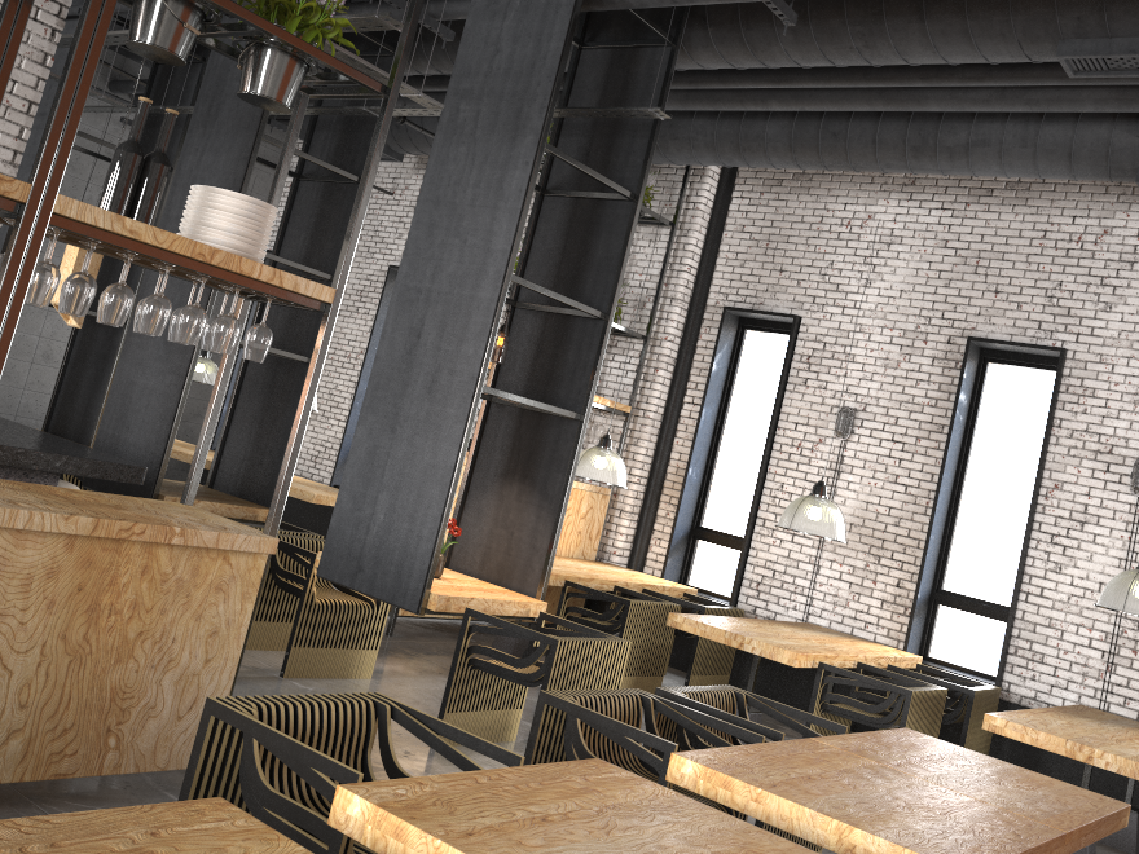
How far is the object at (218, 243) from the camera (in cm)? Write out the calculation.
Edge pixels: (177, 233), (268, 238)
True size ≈ 35.6 cm
Size in pixels = √((268 - 177)² + (238 - 233)²) = 91 px
Focal length ≈ 1150 px
Depth = focal length · true size / size in pixels = 1150 · 35.6 / 91 = 449.9 cm
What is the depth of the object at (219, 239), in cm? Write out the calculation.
Edge pixels: (178, 233), (269, 234)
True size ≈ 36.0 cm
Size in pixels = √((269 - 178)² + (234 - 233)²) = 91 px
Depth = focal length · true size / size in pixels = 1150 · 36.0 / 91 = 454.9 cm
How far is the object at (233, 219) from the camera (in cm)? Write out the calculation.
Edge pixels: (182, 217), (275, 216)
True size ≈ 36.7 cm
Size in pixels = √((275 - 182)² + (217 - 216)²) = 93 px
Depth = focal length · true size / size in pixels = 1150 · 36.7 / 93 = 453.8 cm
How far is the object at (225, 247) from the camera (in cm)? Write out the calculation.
Edge pixels: (193, 241), (267, 243)
True size ≈ 29.0 cm
Size in pixels = √((267 - 193)² + (243 - 241)²) = 74 px
Depth = focal length · true size / size in pixels = 1150 · 29.0 / 74 = 450.7 cm
